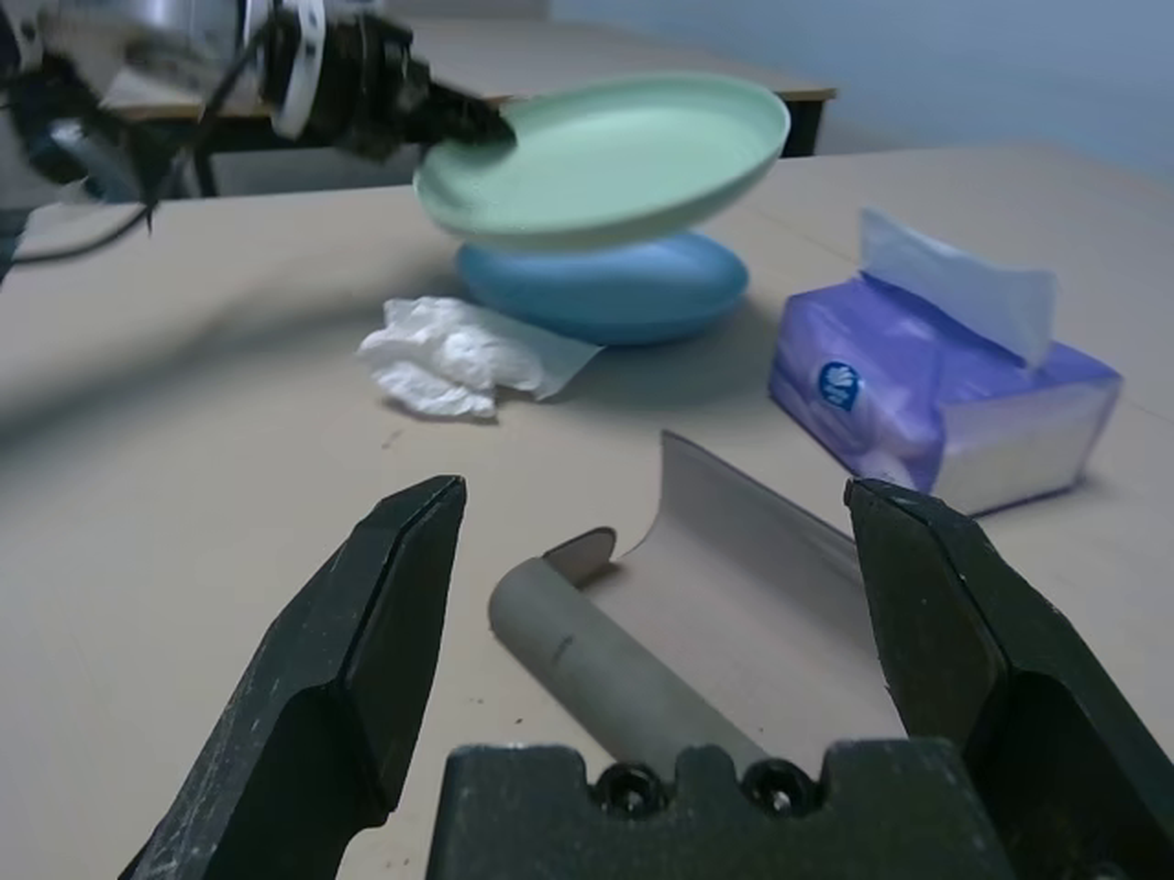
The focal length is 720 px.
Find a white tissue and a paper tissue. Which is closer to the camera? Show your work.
White tissue: at (443, 356), depth ≈ 35.0 cm
Paper tissue: at (923, 367), depth ≈ 30.8 cm
Compare the depths: 30.8 < 35.0
Closer to the camera: paper tissue
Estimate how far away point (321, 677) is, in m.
0.074
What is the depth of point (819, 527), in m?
0.228
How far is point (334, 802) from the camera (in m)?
0.079
